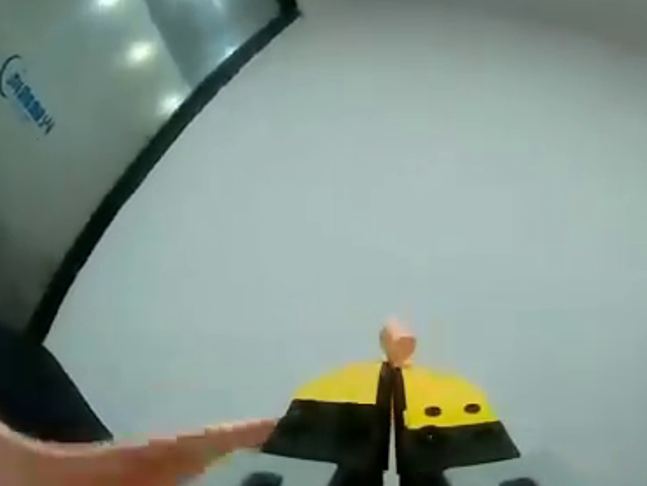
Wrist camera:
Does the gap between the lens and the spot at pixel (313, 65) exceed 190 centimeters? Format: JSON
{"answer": false}
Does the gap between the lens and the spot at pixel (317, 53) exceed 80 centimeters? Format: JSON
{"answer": true}
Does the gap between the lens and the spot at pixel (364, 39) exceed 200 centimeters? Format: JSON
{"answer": false}
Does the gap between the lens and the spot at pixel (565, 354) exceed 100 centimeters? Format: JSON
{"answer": false}
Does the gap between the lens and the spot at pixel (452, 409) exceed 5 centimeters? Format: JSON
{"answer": true}
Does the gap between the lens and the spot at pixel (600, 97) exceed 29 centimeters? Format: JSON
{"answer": true}
